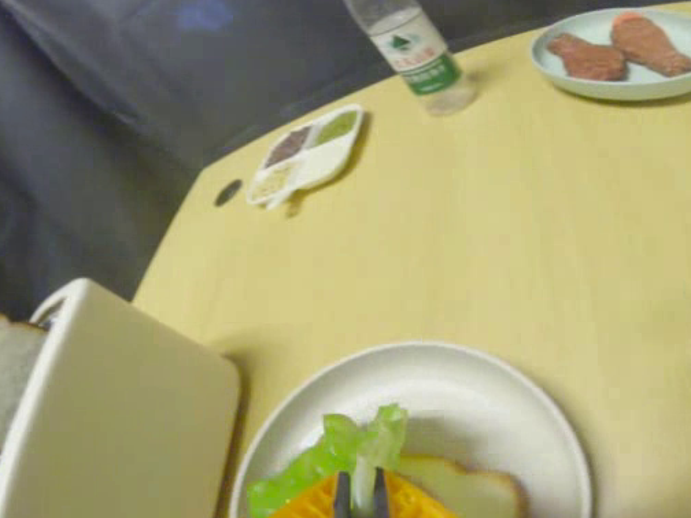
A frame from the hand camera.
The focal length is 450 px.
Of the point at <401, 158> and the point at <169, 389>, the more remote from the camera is the point at <401, 158>.
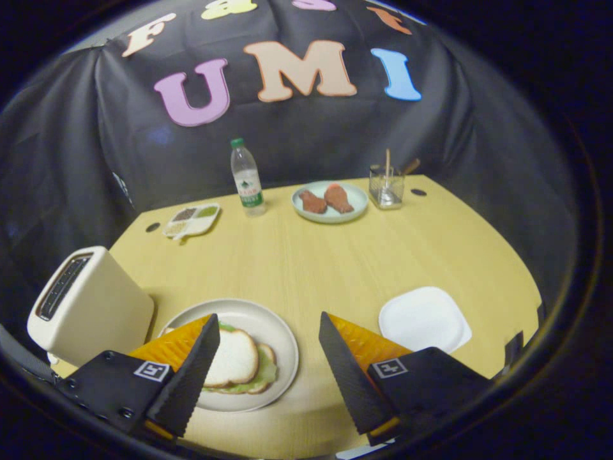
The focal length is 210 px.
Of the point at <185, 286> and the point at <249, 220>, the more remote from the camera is the point at <249, 220>.
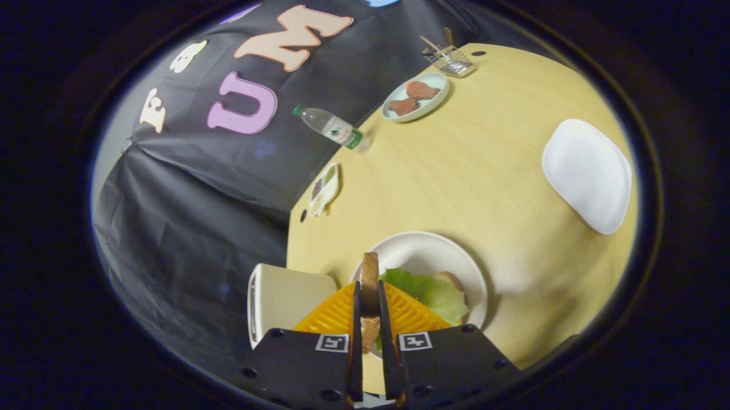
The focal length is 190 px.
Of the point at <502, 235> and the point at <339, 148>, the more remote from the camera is the point at <339, 148>.
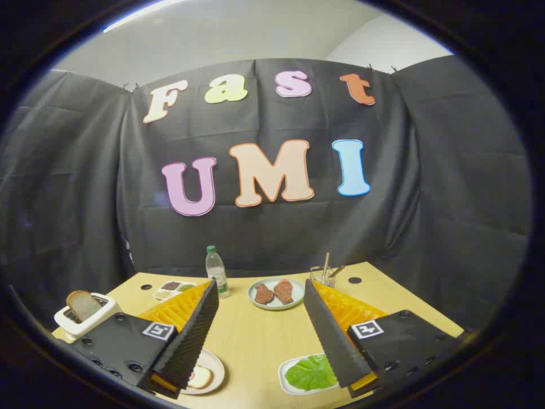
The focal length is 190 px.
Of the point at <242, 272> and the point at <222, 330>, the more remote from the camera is the point at <242, 272>.
